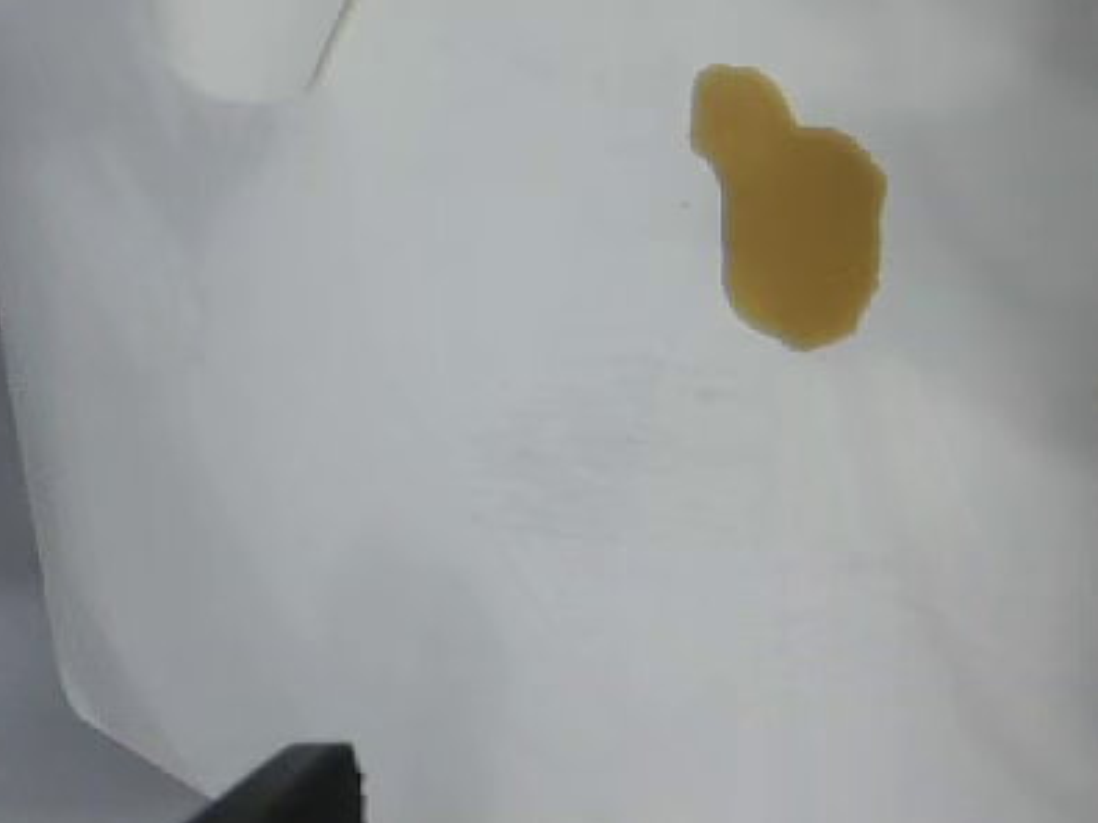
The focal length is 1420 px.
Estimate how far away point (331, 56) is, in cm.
47.8
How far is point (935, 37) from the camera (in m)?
0.320
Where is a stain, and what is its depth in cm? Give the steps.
Position in the image: (802, 189)
Opposite edges: (769, 79), (831, 343)
Size in the image = sqrt((831 - 769)^2 + (343 - 79)^2) = 271 px
True size: about 6.8 cm
Distance from the camera = focal length * true size / size in the image = 1420 * 6.8 / 271 = 35.6 cm
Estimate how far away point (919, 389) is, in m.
0.338
